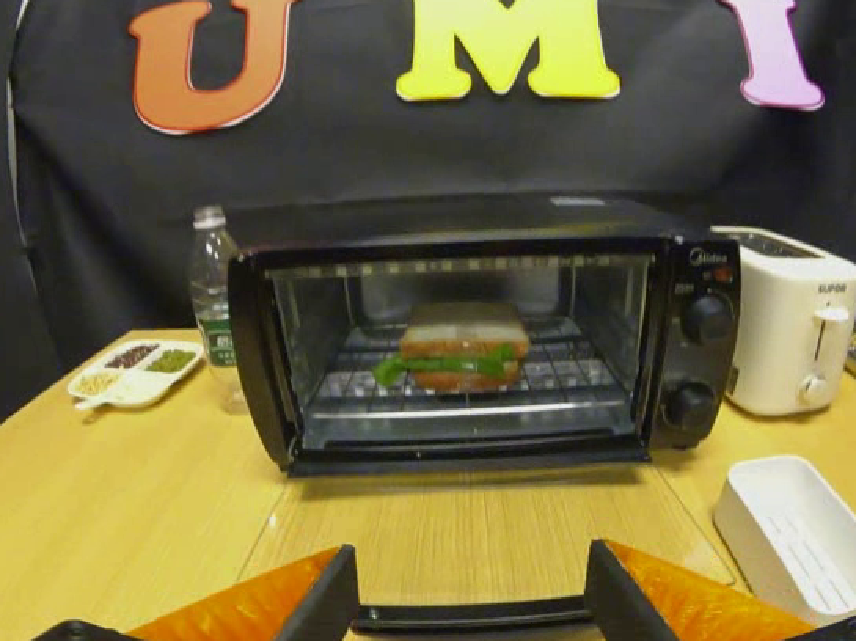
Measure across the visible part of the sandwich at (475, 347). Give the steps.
Real span ≈ 9.8 cm
Edges: (399, 347), (528, 347)
Span in pixels = 528 - 399 = 129 px
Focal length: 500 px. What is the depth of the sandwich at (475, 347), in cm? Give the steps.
Depth = focal length × real span / span in pixels = 500 × 9.8 / 129 = 38.0 cm
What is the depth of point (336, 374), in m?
0.421
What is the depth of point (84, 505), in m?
0.295
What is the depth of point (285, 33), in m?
0.583
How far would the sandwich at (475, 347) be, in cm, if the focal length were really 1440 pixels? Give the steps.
Depth = focal length × real span / span in pixels = 1440 × 9.8 / 129 = 109.4 cm
